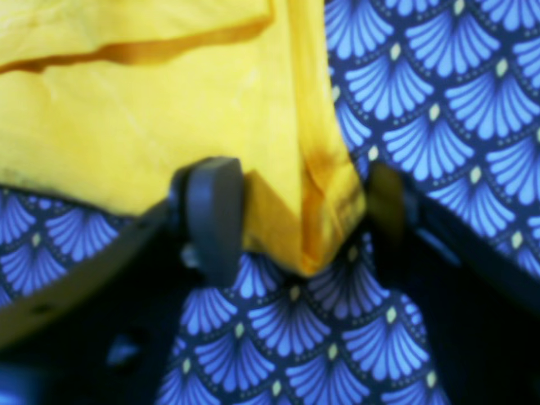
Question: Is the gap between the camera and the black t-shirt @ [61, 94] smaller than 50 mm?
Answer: Not in this picture

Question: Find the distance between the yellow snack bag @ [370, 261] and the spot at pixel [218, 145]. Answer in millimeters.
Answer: Not in view

